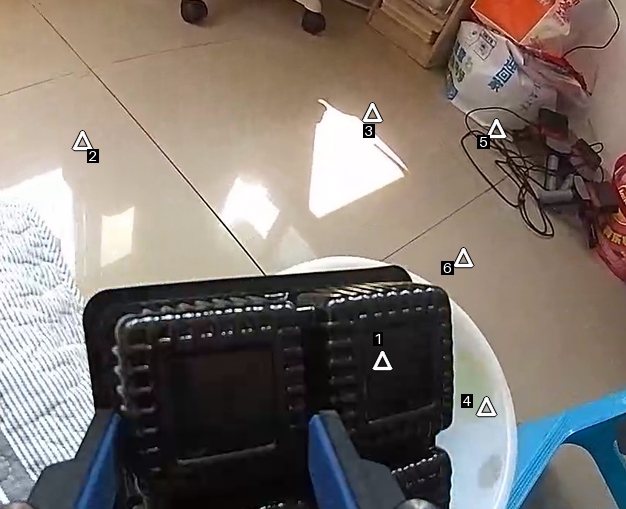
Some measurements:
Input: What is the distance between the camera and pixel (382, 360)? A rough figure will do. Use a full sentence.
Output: The estimated depth of pixel (382, 360) from the camera is 132 mm.
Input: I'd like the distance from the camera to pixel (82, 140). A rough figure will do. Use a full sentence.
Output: Seen from the camera, pixel (82, 140) lies at a depth of 659 mm.
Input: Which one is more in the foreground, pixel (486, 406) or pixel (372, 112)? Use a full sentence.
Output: Looking at pixel (486, 406) and pixel (372, 112), what sits nearer the lens is pixel (486, 406).
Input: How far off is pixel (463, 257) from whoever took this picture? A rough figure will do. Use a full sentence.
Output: The camera is separated from pixel (463, 257) by 833 mm.
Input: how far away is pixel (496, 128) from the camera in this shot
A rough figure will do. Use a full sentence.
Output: In camera coordinates, pixel (496, 128) has a depth of 1191 mm.
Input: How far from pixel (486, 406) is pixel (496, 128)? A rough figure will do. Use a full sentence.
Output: The distance from pixel (496, 128) to pixel (486, 406) is 1090 mm.
